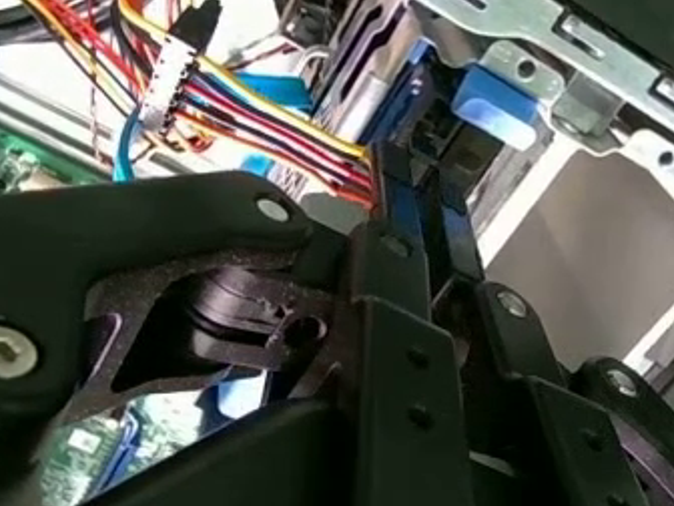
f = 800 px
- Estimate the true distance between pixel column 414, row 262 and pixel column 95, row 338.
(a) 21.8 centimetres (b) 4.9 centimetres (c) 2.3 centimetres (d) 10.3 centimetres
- (b)
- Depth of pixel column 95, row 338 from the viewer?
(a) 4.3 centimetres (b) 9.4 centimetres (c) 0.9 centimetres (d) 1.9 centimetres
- (b)
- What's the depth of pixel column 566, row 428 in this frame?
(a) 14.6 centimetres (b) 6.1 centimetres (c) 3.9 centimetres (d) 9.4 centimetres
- (d)
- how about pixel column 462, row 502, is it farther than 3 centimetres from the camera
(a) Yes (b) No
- (a)
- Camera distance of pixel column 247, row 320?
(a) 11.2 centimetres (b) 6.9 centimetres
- (a)
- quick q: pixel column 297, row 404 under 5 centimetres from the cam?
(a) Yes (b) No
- (b)
